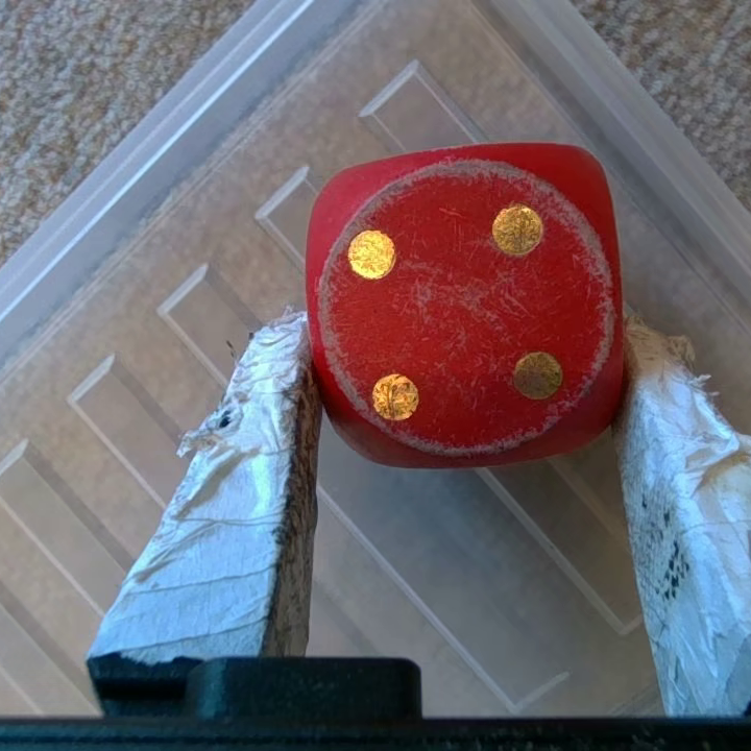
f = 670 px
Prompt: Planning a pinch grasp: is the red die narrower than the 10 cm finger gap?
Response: yes

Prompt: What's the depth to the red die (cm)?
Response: around 11.1 cm

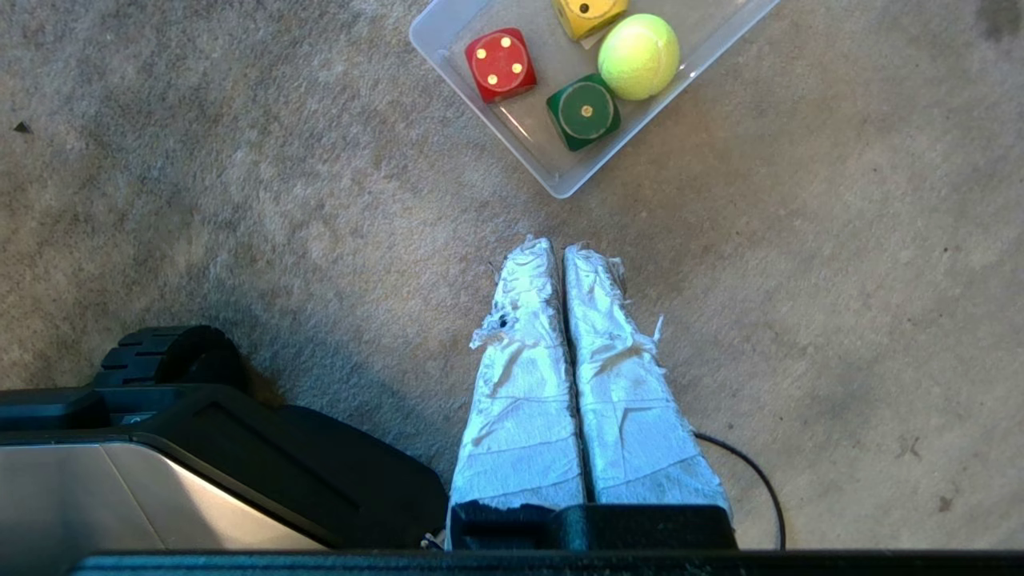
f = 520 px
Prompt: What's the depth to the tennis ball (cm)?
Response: around 40.2 cm

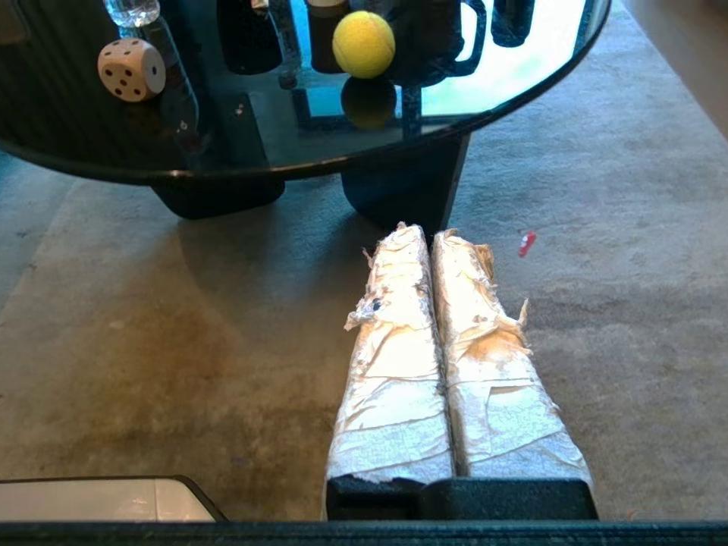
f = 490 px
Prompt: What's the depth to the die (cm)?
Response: around 51.0 cm

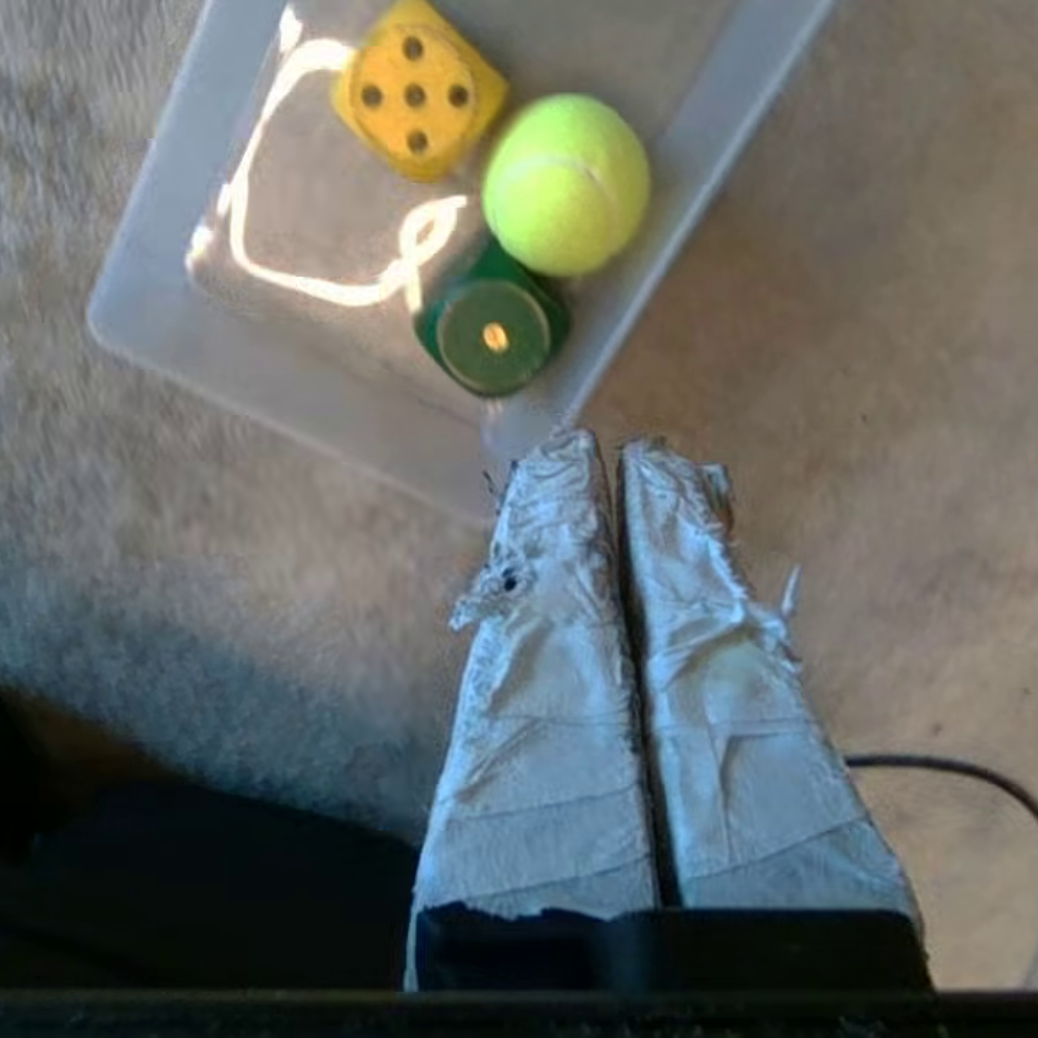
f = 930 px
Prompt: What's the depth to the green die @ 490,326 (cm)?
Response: around 36.8 cm

